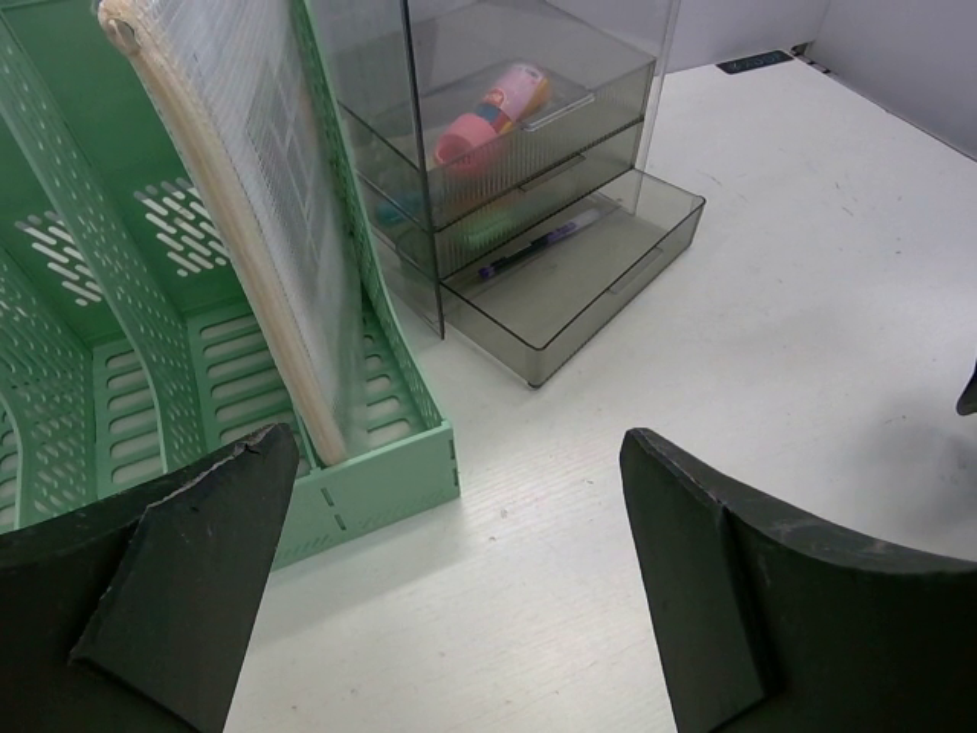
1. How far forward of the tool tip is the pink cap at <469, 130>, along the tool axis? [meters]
approx. 0.323 meters
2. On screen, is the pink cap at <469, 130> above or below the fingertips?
above
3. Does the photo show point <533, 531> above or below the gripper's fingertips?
below
